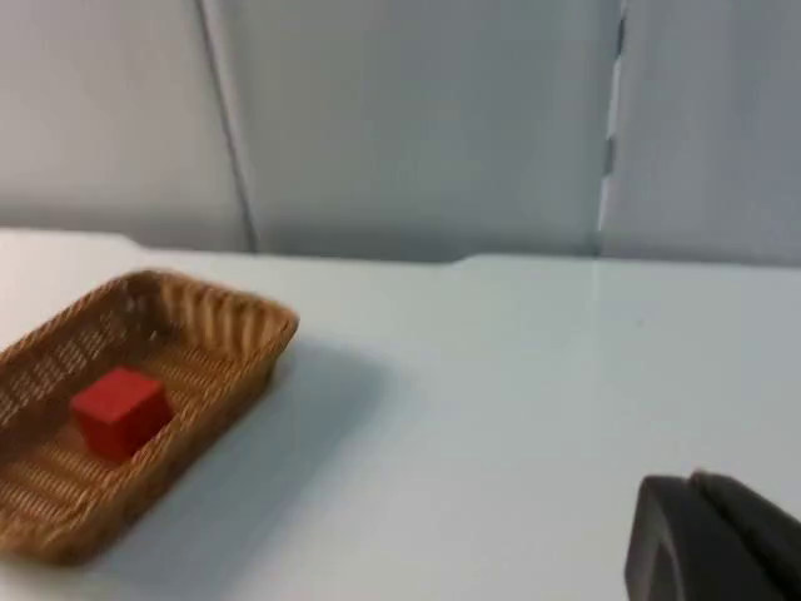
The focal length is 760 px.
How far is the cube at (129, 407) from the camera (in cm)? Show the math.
Physical span ~ 7.0 cm
Opposite edges: (84, 440), (161, 385)
Span in the image = sqrt((161 - 84)**2 + (440 - 385)**2) = 95 px
Distance = focal length * physical span / span in the image = 760 * 7.0 / 95 = 56.0 cm
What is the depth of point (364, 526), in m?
0.55
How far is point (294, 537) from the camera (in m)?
0.54
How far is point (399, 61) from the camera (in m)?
0.76
